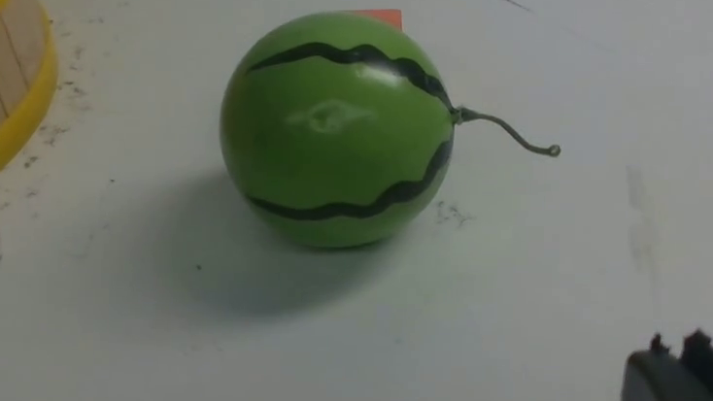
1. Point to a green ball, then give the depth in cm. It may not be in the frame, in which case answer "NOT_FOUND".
(335, 130), 25 centimeters
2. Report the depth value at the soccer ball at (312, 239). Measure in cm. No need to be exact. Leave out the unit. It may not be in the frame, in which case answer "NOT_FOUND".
NOT_FOUND
